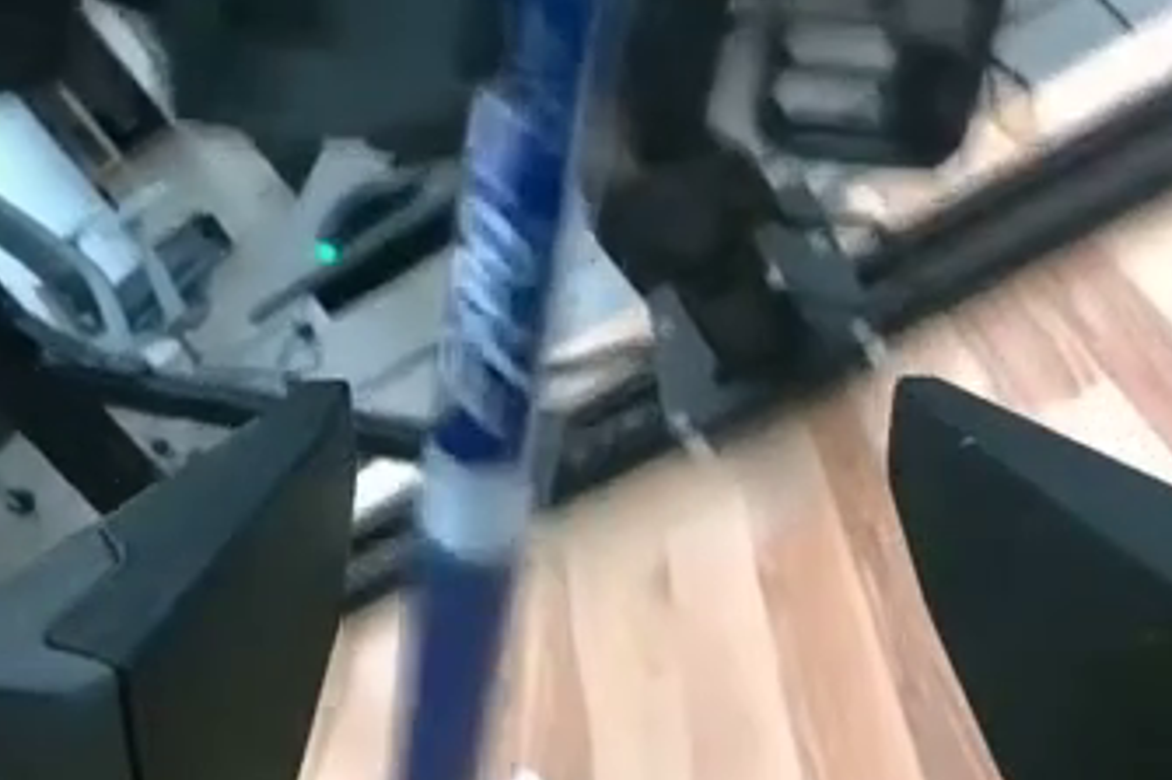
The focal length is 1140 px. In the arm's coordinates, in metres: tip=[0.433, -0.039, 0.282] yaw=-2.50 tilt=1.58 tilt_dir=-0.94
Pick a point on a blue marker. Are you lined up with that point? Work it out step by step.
Blue marker: pixel (460, 578)
Going straight down, the gripper lands at: (626, 415)
Gap right in the picture ≈ -0.021 m
Gap up in the picture ≈ -0.006 m
Picture right, in the arm's axes = (cos(yaw), sin(yaw)) = (cos(-2.50), sin(-2.50)) = (-0.801, -0.598)
Picture up, in the arm's axes = (-sin(yaw), cos(yaw)) = (0.598, -0.801)
Move = gap right × picture right + gap up × picture up = -0.021 × (-0.801, -0.598) + (-0.006) × (0.598, -0.801) = (0.013, 0.017) m
Goal = tip + move = (0.433, -0.039) + (0.013, 0.017) = (0.446, -0.022) m
Distance to move = √(0.013² + 0.017²) = 0.021 m
Lined up (within 0.02 m)? 0.021 ≥ 0.02, so no
